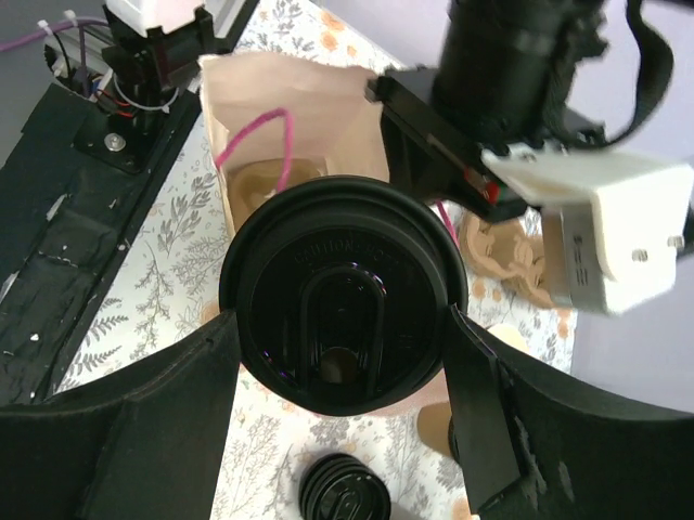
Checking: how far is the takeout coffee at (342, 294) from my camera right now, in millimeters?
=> 143
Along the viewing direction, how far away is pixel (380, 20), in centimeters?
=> 65.6
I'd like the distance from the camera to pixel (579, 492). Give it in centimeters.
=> 6.4
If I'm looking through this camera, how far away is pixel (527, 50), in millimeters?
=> 161
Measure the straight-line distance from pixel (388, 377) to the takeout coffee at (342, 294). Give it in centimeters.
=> 3.4
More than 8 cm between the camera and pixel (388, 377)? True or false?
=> True.
